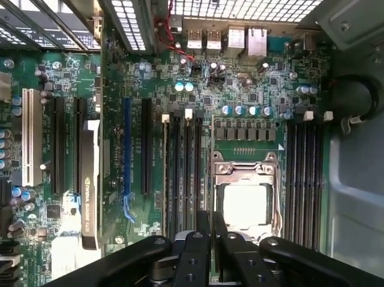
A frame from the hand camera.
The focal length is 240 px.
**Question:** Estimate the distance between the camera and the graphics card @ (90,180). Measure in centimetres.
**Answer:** 15.6 cm.

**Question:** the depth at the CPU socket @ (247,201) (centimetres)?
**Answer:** 22.9 cm.

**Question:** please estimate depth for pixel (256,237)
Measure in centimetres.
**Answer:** 23.3 cm.

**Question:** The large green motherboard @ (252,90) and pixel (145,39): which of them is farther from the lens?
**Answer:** The large green motherboard @ (252,90).

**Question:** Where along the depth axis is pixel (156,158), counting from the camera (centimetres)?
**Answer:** 22.7 cm.

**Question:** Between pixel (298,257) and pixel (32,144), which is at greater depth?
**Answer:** Pixel (32,144).

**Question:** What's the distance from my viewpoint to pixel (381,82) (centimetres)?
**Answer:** 18.5 cm.

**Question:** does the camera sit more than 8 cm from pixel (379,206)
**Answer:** Yes.

